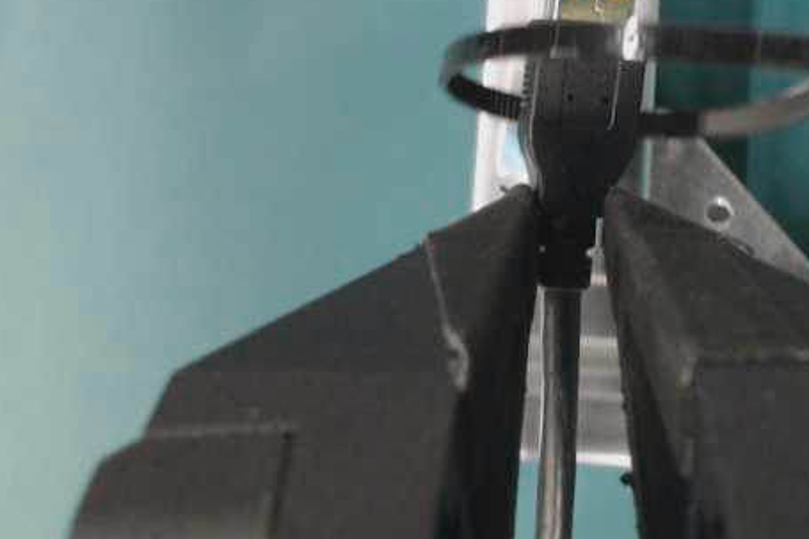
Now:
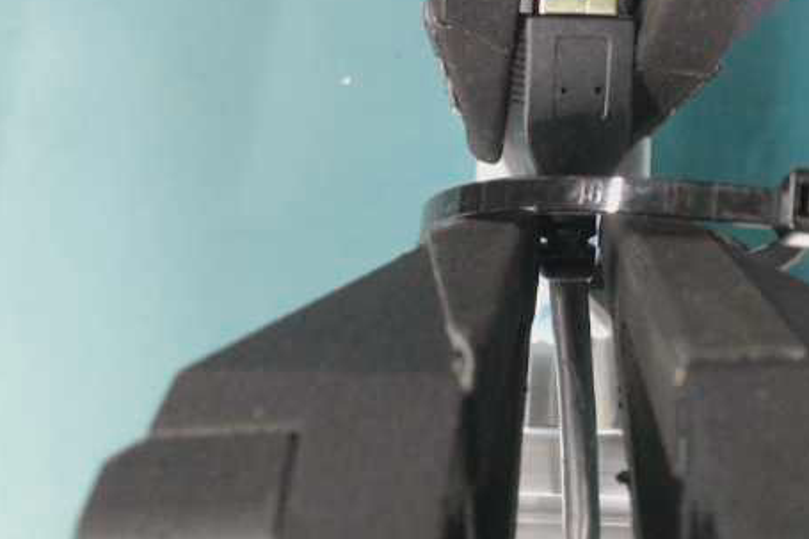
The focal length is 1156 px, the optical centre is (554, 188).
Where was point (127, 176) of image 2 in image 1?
[163, 73]
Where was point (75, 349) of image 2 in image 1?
[109, 239]
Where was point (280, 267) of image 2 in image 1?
[312, 165]
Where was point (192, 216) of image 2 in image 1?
[227, 112]
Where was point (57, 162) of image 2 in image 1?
[95, 57]
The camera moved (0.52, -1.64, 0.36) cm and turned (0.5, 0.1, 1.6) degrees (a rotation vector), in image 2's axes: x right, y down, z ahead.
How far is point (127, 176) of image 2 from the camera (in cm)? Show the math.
Match in image 1: (163, 73)
Lens distortion: small
Without the rotation = (163, 73) rotated by (-0.5, -0.1, -1.6) degrees = (158, 94)
Parallax in y = 94 − 176 = -82 px
Pixels from centre = 94 − 188 = -94 px
Depth = (focal length × move down − pixels from centre × move ahead) ÷ parallax = (1156 × (-1.64) − (-94) × 0.36) ÷ (-82) = (-1895.84 − (-33.84)) ÷ (-82) = -1862 ÷ (-82) = 22.7 cm
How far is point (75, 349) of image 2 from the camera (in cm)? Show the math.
Match in image 1: (109, 239)
Lens distortion: small
Without the rotation = (109, 239) rotated by (-0.5, -0.1, -1.6) degrees = (108, 262)
Parallax in y = 262 − 349 = -87 px
Pixels from centre = 262 − 188 = 74 px
Depth = (focal length × move down − pixels from centre × move ahead) ÷ parallax = (1156 × (-1.64) − 74 × 0.36) ÷ (-87) = (-1895.84 − 26.64) ÷ (-87) = -1922.48 ÷ (-87) = 22.1 cm
